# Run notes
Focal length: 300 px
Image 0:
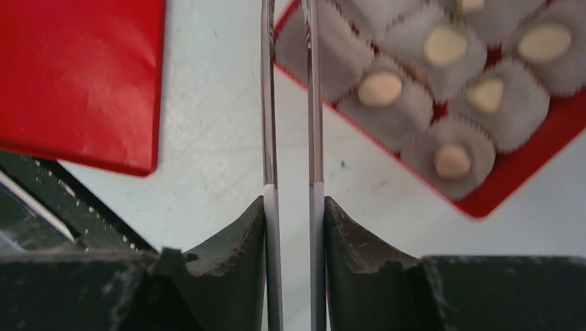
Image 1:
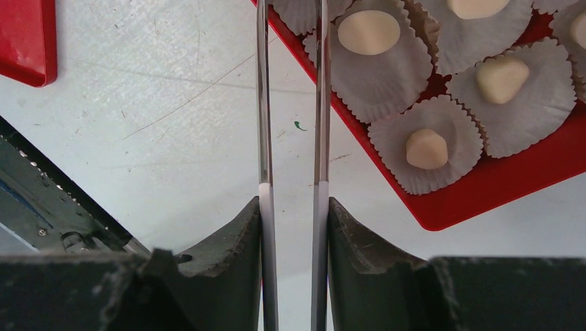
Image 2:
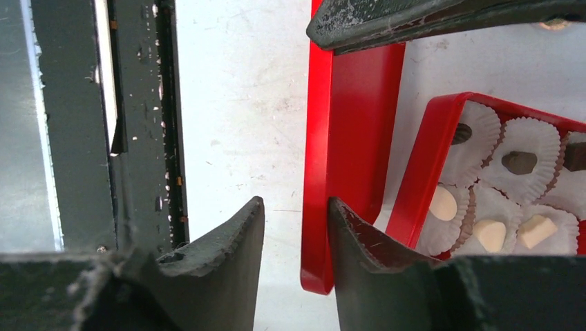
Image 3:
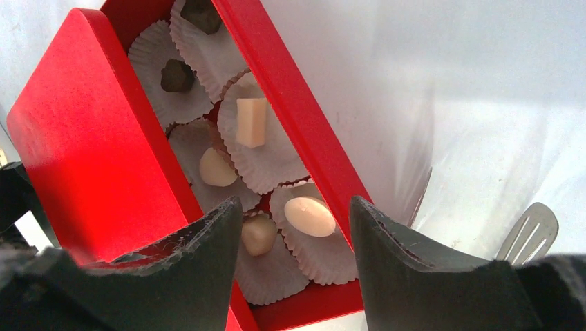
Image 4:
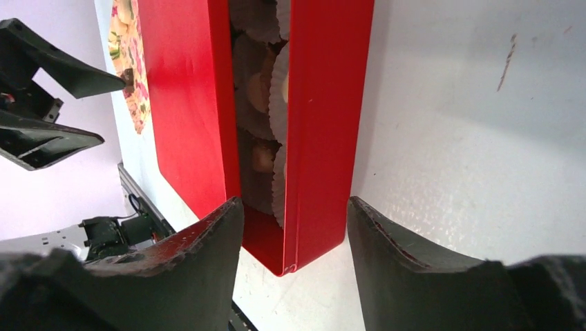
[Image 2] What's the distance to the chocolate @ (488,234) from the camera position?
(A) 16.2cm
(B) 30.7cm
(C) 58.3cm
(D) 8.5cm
B

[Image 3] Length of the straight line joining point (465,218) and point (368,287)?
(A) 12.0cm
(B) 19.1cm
A

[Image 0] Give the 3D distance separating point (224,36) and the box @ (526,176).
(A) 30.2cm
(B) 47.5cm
A

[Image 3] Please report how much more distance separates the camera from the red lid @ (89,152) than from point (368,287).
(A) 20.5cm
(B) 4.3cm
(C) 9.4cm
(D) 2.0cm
C

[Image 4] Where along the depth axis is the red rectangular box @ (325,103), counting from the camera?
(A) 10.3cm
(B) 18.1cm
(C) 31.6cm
B

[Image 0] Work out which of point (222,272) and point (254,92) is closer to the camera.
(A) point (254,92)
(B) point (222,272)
B

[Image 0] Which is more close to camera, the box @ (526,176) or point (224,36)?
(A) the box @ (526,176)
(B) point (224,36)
A

